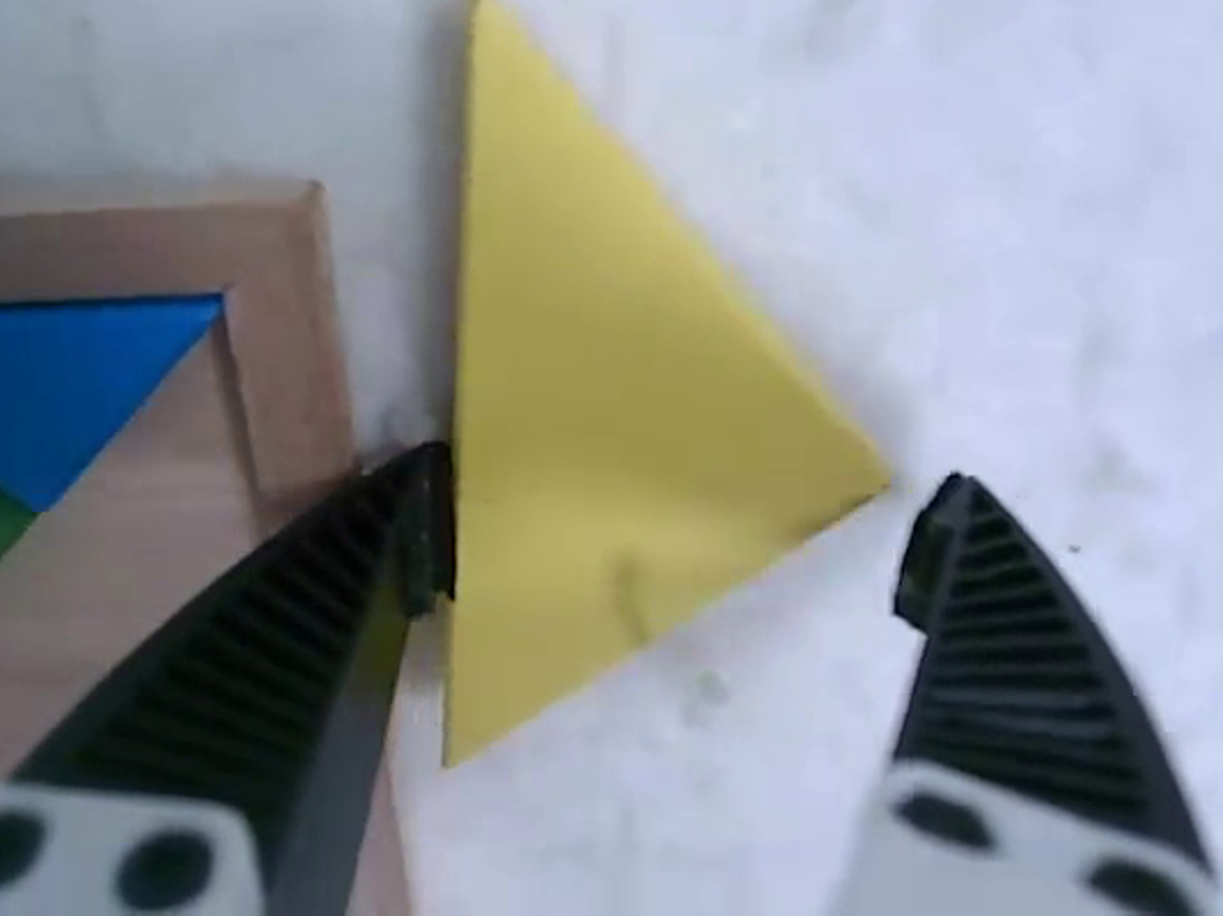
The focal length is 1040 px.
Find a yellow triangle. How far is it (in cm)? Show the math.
Position in the image: (611, 464)
Endpoints: (458, 375), (821, 384)
Size in pixels = √((821 - 458)² + (384 - 375)²) = 363 px
True size ≈ 4.2 cm
Distance = focal length · true size / size in pixels = 1040 · 4.2 / 363 = 12.0 cm
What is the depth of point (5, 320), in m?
0.119
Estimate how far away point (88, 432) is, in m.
0.126
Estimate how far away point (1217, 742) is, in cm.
14.9
